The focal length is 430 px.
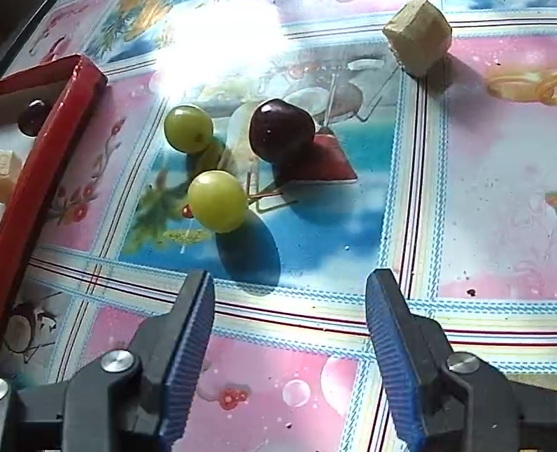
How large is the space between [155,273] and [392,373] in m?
0.128

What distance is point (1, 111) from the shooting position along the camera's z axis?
0.324 meters

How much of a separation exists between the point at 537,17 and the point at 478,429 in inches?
7.79

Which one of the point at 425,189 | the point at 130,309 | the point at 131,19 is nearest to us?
the point at 425,189

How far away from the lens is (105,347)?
0.179 metres

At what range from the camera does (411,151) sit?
165 millimetres

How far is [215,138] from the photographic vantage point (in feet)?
0.688

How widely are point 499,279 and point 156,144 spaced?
0.180 metres

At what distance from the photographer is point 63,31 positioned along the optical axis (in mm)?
374

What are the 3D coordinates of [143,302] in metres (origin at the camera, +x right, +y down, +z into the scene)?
(-0.059, 0.035, 0.183)

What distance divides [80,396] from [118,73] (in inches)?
10.49

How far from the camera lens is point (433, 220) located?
150 millimetres

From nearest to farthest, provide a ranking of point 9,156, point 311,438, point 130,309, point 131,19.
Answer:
point 311,438
point 130,309
point 9,156
point 131,19

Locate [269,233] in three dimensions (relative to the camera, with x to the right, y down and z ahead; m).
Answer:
(-0.004, 0.003, 0.174)

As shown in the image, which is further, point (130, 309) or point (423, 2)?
point (130, 309)

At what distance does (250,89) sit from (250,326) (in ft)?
0.403

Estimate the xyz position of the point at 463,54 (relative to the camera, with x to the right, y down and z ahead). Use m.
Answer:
(0.087, -0.078, 0.176)

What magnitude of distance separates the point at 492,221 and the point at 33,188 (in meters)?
0.233

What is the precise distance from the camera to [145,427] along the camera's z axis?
6.7cm

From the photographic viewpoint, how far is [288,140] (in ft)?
0.557

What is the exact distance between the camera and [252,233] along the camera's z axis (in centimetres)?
17.8

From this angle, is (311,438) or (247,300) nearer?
(311,438)

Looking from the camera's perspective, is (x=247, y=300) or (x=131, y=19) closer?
(x=247, y=300)
